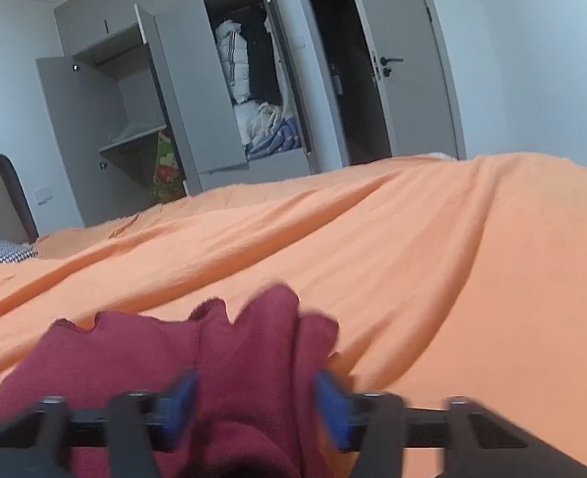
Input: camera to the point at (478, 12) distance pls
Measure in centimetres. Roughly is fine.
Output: 233 cm
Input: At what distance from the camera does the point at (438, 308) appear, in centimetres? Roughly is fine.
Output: 31 cm
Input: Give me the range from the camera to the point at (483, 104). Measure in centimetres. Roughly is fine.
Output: 257 cm
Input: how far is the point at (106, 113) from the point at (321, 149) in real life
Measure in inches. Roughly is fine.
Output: 78 in
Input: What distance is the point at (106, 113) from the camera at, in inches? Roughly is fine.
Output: 125 in
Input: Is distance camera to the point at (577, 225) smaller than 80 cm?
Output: yes
